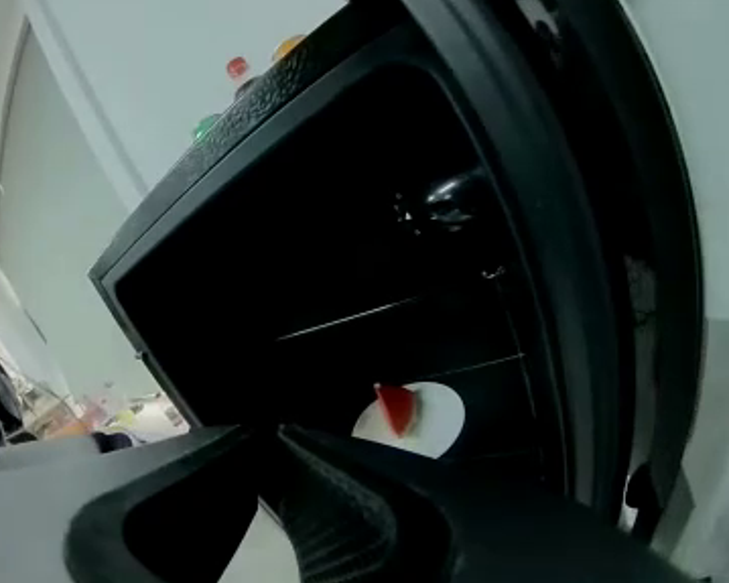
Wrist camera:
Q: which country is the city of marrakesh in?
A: morocco
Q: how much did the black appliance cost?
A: can't tell from the photo
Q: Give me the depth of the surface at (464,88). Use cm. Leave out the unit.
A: 7.7
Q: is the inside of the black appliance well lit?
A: no, it's very dark in there and most of the detail is lost in shadow.
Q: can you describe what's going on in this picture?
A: a dark gripper is reaching toward an open black appliance that looks like a small fridge. inside there's a red wedge sitting on something white and rounded, and a few colourful items are on top of the appliance. the walls around it are pale, with some clutter off to the left.
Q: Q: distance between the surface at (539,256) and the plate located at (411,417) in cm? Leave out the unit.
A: 36.1
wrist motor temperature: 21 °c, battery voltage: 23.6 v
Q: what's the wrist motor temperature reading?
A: the wrist motor temperature is 21 °c.
